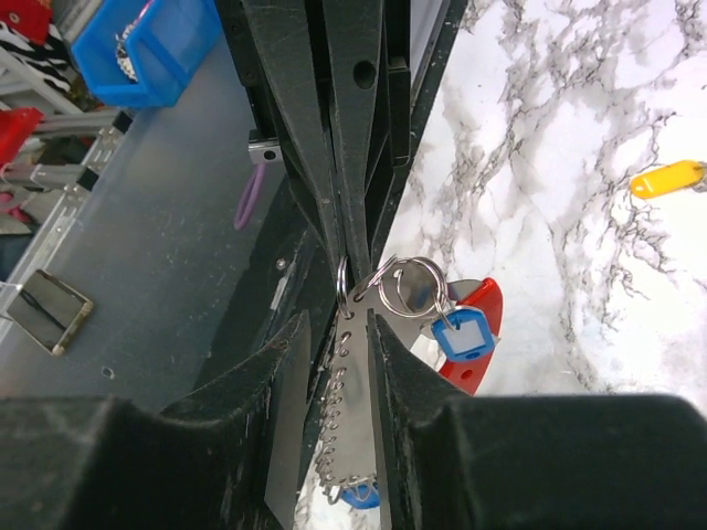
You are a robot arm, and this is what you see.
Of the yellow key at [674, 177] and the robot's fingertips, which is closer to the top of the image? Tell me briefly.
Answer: The yellow key at [674, 177] is nearer the top of the image than the robot's fingertips.
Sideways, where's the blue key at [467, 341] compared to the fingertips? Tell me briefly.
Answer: Approximately 5.1 cm right.
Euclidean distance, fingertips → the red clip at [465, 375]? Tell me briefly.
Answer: 7.2 cm from the fingertips.
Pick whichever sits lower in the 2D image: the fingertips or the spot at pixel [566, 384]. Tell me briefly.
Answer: In the 2D image, the spot at pixel [566, 384] appears lower than the fingertips.
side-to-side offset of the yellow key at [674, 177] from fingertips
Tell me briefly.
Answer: Should be 25.3 cm right.
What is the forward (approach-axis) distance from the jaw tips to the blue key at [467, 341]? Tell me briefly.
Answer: Roughly 0.8 cm ahead of the tips.
